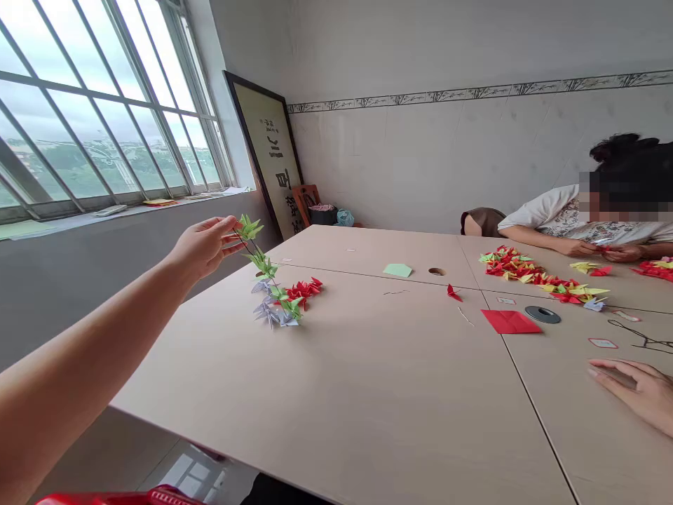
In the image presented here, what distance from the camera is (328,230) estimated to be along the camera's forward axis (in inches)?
41.38

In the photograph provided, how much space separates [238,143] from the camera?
151.8 centimetres

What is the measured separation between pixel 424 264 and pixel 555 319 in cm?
35.8

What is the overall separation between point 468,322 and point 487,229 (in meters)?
0.862

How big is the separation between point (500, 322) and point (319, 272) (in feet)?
1.554

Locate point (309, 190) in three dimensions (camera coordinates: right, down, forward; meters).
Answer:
(-0.272, -0.831, 2.239)

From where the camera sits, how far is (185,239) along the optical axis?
11.42 inches

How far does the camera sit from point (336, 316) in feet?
1.622

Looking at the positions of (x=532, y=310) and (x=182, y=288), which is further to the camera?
(x=532, y=310)

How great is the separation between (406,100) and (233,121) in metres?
1.259

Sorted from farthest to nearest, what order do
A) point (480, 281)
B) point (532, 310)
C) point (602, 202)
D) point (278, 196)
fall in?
point (278, 196)
point (602, 202)
point (480, 281)
point (532, 310)

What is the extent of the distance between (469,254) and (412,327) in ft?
1.841

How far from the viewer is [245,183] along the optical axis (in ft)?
5.781

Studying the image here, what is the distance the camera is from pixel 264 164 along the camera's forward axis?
1.661 metres

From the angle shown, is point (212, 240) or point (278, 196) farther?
point (278, 196)

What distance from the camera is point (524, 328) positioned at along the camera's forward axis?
1.490ft

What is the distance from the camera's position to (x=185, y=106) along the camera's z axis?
4.235ft

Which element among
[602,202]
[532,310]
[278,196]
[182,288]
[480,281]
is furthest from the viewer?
[278,196]

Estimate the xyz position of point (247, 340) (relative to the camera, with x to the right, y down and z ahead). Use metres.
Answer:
(-0.176, 0.231, 0.442)

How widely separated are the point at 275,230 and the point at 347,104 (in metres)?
1.422

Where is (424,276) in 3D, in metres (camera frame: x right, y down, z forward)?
(0.270, 0.096, 0.671)

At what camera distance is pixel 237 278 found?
26.84 inches
